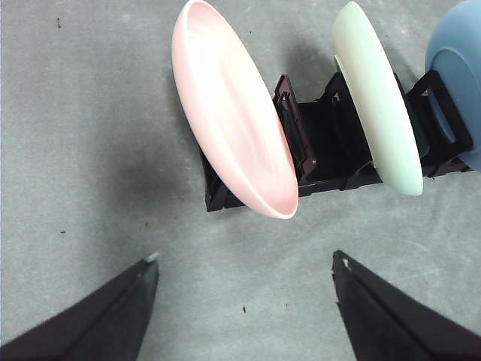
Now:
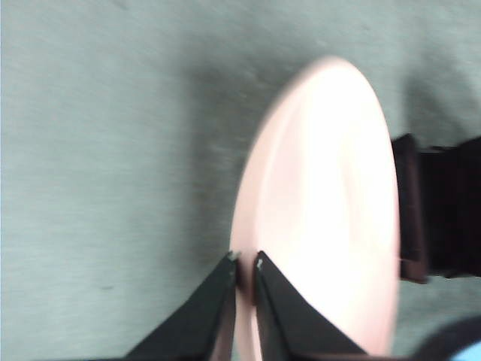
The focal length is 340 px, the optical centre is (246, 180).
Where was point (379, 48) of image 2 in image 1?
[260, 44]
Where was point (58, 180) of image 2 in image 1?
[10, 152]
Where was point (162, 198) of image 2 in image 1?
[106, 157]
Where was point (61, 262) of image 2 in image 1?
[18, 217]
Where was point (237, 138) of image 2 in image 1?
[163, 109]
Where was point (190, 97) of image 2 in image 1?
[120, 83]
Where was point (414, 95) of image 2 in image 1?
[291, 72]
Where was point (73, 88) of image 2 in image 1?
[18, 83]
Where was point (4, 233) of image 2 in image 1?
out of view
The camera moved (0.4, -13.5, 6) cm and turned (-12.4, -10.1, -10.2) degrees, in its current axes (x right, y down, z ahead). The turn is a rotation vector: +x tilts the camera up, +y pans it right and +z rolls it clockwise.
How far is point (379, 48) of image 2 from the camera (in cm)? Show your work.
In image 1: (260, 44)
Lens distortion: small
With the camera's turn undone = (260, 44) rotated by (12.4, 10.1, 10.2) degrees = (362, -46)
Parallax in y = -46 - 48 = -94 px
Pixels from centre = -46 - 180 = -226 px
Depth = (focal length * move down - pixels from centre * move ahead) / parallax = (340 * (-13.5) - (-226) * 6) / (-94) = (-4590 - (-1356)) / (-94) = -3234 / (-94) = 34.4 cm
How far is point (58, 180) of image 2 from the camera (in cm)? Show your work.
In image 1: (10, 152)
Lens distortion: small
With the camera's turn undone = (10, 152) rotated by (12.4, 10.1, 10.2) degrees = (95, 47)
Parallax in y = 47 - 180 = -133 px
Pixels from centre = 47 - 180 = -133 px
Depth = (focal length * move down - pixels from centre * move ahead) / parallax = (340 * (-13.5) - (-133) * 6) / (-133) = (-4590 - (-798)) / (-133) = -3792 / (-133) = 28.5 cm
